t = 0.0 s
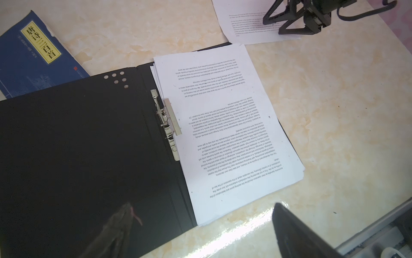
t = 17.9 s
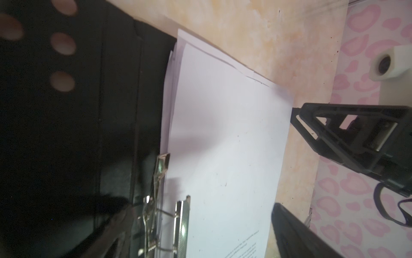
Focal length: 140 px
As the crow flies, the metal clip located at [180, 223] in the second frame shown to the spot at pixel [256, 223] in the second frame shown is 16.3 centimeters.
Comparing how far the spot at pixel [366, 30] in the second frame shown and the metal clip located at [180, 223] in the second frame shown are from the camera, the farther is the spot at pixel [366, 30] in the second frame shown.
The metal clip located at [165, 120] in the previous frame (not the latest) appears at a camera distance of 27.6 centimeters.
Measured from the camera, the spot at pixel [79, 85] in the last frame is 6.8 centimeters away.
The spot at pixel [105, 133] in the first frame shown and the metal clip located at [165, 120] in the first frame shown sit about 10.4 centimeters from each other.
